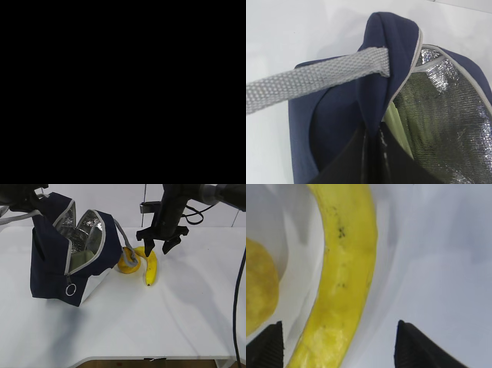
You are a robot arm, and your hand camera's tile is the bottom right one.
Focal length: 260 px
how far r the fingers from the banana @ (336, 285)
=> Distance is 2.0 inches.
